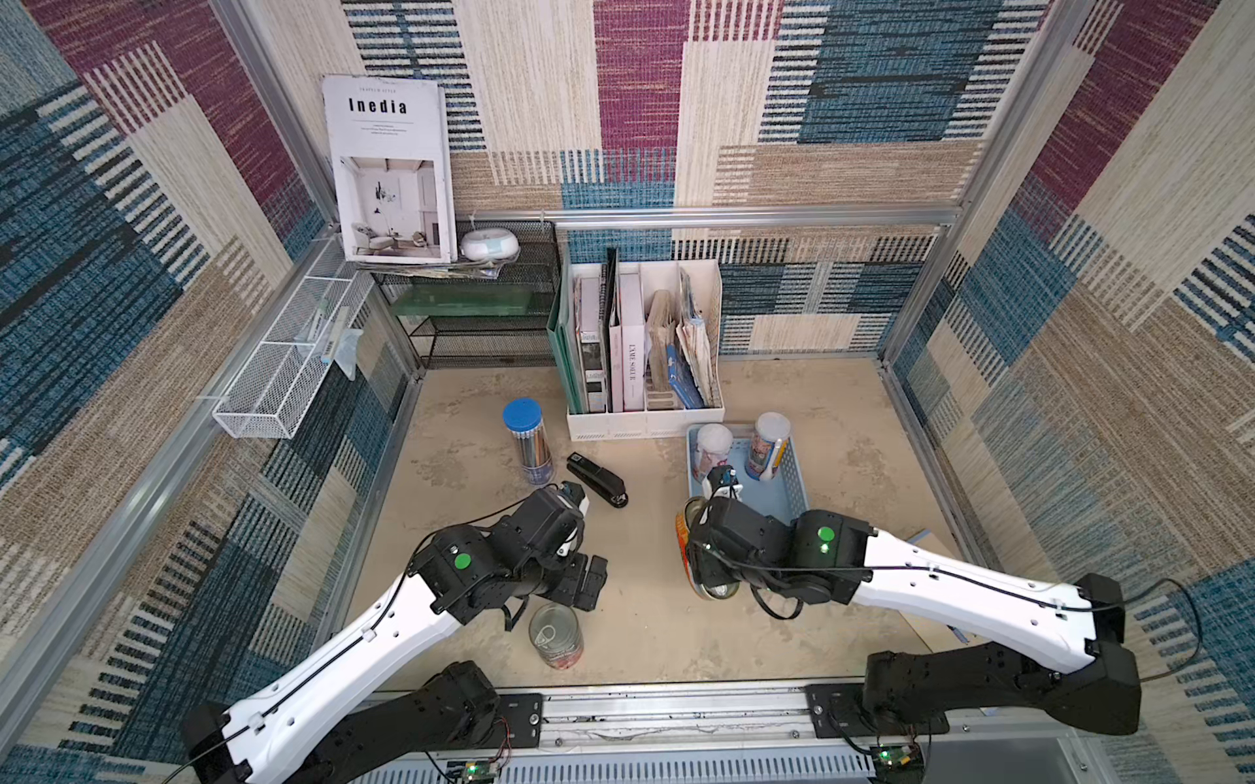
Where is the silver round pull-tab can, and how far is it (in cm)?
(554, 630), 73.5 cm
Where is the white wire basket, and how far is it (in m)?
(297, 353), 0.766 m
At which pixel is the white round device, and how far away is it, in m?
(484, 244), 0.874 m
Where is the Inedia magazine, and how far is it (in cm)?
(396, 200), 79.8 cm
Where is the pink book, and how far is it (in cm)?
(629, 375), 101.3 cm
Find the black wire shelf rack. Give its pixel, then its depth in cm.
(468, 314), 99.4 cm
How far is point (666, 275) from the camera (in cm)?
105.0
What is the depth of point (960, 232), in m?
0.976
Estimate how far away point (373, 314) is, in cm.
109.2
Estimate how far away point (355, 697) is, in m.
0.429
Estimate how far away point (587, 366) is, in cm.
98.9
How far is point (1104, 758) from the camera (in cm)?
71.9
